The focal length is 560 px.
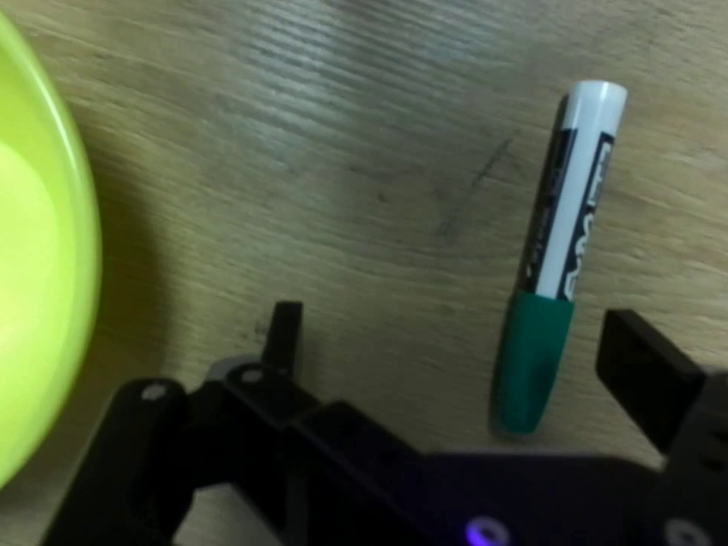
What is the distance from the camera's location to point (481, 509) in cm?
7.4

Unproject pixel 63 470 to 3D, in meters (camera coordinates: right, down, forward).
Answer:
(-0.117, 0.077, 0.211)

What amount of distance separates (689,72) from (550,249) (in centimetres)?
8.5

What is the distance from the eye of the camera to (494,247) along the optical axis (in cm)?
21.0

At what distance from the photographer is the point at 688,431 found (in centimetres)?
9.6

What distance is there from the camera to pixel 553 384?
0.206 meters

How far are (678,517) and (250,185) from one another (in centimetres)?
16.8

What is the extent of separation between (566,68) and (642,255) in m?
0.075

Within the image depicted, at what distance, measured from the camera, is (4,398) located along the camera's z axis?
0.593 feet

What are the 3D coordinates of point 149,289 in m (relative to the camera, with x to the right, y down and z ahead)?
(-0.081, 0.006, 0.207)

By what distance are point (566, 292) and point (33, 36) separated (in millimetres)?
212

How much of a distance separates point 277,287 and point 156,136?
2.81 inches

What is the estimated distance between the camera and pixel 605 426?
0.711 ft

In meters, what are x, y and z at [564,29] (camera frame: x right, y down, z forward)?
(0.072, -0.088, 0.205)

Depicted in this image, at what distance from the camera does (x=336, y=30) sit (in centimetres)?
20.3

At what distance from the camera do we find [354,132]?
0.673ft

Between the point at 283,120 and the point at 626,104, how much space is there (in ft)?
0.411

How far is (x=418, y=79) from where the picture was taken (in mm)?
204
